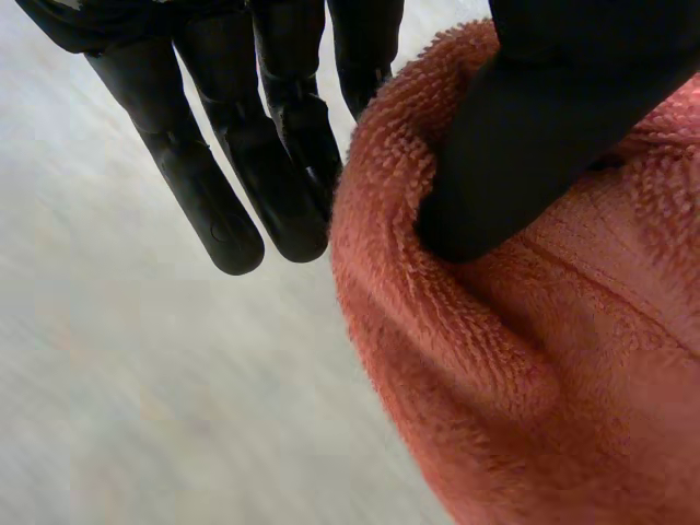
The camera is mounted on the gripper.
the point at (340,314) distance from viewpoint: 58.0 centimeters
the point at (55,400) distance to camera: 52.1 centimeters
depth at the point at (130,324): 55.6 centimeters
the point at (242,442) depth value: 52.1 centimeters
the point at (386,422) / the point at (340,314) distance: 15.0 centimeters
